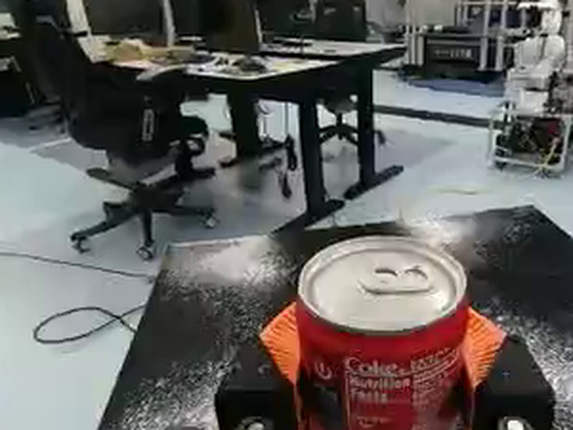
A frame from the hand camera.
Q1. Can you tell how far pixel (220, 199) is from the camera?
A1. 2.84 metres

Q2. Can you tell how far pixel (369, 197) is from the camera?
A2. 2.68 metres

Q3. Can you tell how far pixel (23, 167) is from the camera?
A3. 3.68 metres

